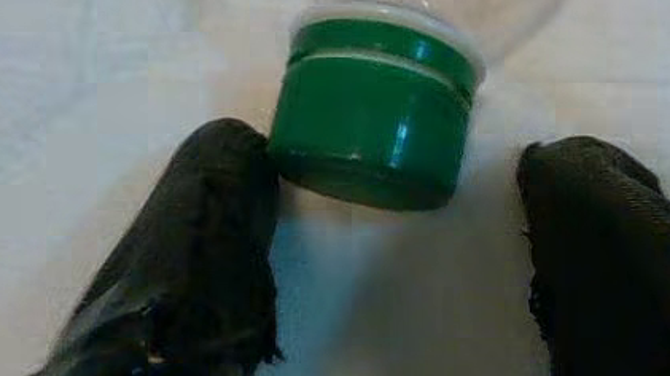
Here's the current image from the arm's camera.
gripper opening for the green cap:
30 mm
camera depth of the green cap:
92 mm
